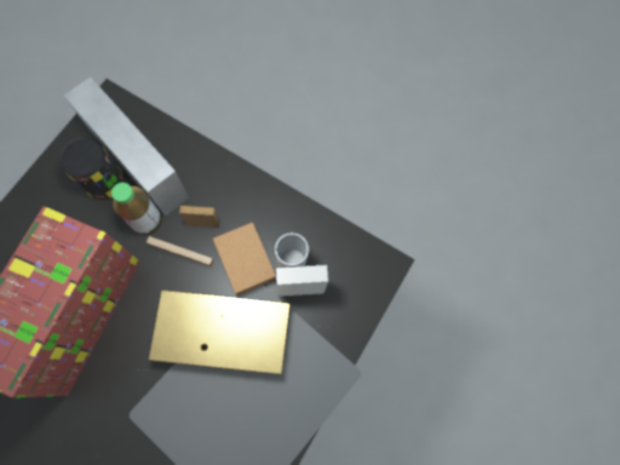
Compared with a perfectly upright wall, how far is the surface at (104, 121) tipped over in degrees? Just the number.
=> 90
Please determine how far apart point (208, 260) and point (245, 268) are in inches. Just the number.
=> 2.7
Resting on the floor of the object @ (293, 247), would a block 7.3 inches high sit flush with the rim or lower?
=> No.
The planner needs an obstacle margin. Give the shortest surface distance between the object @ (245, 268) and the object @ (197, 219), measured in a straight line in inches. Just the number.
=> 0.9
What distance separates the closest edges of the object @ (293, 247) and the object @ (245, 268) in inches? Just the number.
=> 0.5
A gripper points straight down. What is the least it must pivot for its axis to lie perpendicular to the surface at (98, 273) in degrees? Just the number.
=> 90
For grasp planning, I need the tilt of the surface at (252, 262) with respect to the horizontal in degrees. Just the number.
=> 0
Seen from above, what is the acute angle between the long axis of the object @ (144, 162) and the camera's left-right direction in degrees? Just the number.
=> 48
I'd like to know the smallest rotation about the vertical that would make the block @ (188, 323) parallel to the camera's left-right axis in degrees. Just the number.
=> 6
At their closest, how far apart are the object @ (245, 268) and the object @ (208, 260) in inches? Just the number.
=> 0.6
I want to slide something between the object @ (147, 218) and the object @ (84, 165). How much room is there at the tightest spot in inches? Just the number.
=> 1.9
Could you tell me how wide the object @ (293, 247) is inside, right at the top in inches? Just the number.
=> 2.0
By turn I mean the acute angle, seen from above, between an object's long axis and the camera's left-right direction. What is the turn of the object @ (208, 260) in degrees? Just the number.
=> 19
